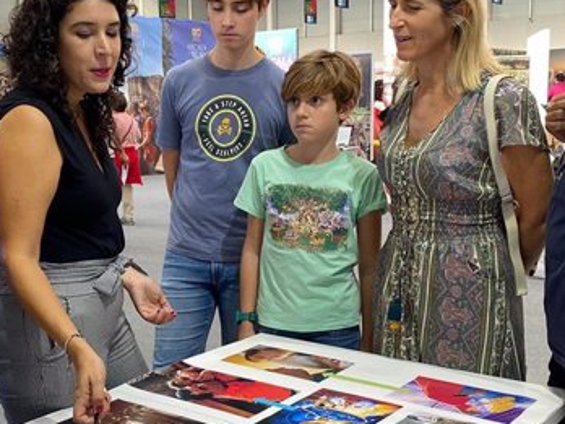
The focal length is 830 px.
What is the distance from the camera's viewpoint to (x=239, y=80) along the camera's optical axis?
2.17 m

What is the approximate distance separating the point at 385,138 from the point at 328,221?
24cm

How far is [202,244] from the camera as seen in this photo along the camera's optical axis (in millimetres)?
2145

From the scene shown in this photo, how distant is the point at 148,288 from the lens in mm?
1603

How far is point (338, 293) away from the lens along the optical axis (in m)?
1.94

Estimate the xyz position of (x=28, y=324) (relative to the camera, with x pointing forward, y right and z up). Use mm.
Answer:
(1450, -458, -202)

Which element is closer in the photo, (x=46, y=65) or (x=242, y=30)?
(x=46, y=65)

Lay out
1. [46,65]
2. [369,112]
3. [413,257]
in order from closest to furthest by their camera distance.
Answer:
[46,65]
[413,257]
[369,112]

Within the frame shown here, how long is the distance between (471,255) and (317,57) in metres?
0.61

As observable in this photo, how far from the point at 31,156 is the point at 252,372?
614 millimetres

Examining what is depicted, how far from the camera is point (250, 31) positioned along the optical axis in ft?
7.04

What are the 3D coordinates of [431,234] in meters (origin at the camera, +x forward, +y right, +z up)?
(1.73, 0.30, -0.05)

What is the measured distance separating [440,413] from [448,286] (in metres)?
0.35

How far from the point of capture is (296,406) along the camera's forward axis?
145 cm

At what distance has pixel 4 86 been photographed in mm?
1612

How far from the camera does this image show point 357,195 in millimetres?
1929

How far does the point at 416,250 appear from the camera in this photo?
1.75 meters

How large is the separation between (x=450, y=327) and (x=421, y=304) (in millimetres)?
75

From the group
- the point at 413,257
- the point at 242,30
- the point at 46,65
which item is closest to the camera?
the point at 46,65

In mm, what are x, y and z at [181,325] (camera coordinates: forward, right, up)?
(2143, -266, -298)

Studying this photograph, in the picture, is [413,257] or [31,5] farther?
[413,257]

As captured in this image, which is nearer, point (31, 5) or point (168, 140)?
point (31, 5)

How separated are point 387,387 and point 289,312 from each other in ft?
1.45
